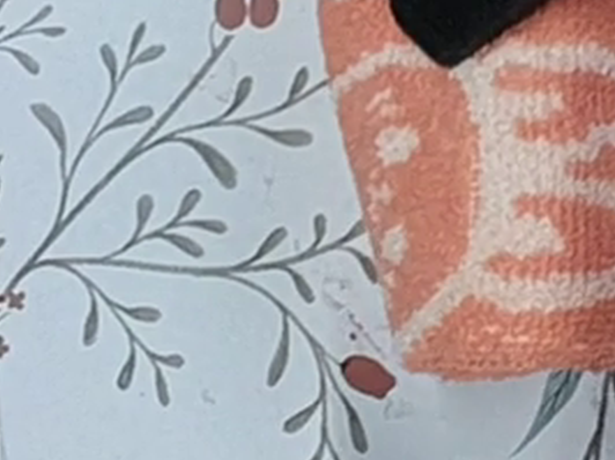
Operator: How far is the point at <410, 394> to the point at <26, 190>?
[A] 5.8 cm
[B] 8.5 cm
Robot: [B] 8.5 cm
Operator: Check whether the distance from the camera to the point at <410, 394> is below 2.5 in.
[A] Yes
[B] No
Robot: [B] No
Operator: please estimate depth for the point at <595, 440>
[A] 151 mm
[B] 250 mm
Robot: [A] 151 mm
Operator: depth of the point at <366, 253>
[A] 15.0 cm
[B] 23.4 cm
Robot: [A] 15.0 cm
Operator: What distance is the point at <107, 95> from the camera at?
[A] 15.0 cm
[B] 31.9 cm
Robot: [A] 15.0 cm
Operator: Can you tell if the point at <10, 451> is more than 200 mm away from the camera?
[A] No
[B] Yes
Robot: [A] No
